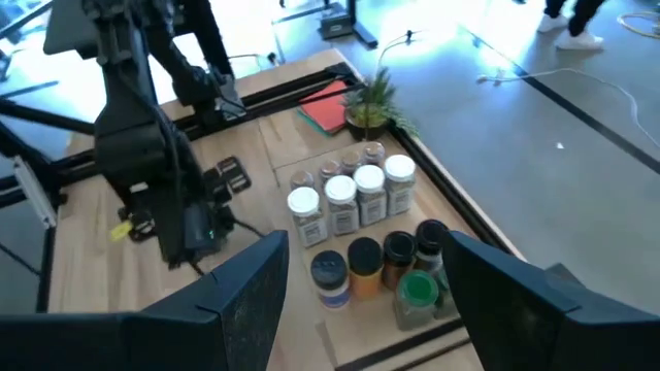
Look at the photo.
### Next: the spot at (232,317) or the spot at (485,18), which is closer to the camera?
the spot at (232,317)

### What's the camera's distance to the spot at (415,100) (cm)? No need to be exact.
209 centimeters

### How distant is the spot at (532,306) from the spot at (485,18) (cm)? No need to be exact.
313 centimeters

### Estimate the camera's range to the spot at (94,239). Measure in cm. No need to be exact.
65 centimeters

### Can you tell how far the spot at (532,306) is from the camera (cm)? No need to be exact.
6 centimeters

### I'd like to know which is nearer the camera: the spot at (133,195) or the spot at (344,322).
the spot at (133,195)

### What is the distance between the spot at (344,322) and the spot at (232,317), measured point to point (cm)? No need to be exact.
45 centimeters

